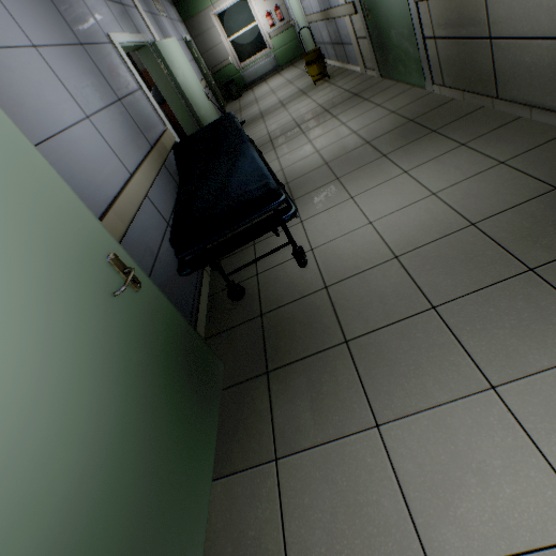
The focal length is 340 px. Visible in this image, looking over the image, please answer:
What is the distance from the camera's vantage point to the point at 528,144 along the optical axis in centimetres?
256

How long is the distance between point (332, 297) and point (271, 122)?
5257 millimetres

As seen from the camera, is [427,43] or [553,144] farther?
[427,43]

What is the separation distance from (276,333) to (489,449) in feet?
4.06

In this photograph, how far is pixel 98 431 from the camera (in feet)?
3.95

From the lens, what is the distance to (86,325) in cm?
130

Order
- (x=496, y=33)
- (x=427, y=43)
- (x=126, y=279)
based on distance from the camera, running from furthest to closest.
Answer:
(x=427, y=43) > (x=496, y=33) > (x=126, y=279)

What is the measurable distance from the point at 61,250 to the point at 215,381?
1154 millimetres

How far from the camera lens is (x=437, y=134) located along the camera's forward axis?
326cm

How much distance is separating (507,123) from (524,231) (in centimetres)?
142

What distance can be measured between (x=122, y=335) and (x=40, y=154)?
840mm

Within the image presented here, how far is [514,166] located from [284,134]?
3.78 m

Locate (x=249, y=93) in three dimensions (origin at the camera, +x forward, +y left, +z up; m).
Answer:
(10.57, 0.95, 5.94)

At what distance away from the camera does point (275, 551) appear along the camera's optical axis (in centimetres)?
143

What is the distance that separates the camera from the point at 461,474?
1.36m

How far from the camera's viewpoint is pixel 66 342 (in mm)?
1194

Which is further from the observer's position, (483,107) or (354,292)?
(483,107)

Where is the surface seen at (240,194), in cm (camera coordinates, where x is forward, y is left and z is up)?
(209, 24, 53)

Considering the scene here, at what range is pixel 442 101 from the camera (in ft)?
12.3

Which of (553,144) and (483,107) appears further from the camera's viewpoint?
(483,107)

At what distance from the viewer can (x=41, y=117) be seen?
180 centimetres

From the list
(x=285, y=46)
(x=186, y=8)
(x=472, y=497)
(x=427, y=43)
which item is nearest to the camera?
(x=472, y=497)

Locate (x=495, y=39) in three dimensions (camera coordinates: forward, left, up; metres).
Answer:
(2.72, -1.73, 1.91)
